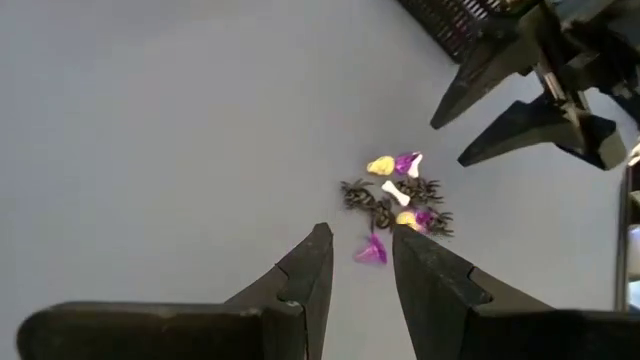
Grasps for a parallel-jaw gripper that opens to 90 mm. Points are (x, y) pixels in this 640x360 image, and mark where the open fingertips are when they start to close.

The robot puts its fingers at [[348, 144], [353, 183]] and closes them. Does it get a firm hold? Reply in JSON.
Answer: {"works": false, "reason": "misses"}

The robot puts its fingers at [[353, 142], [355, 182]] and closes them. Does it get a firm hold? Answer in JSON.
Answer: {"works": false, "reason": "misses"}

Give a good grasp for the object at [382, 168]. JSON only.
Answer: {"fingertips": [[376, 148], [378, 186]]}

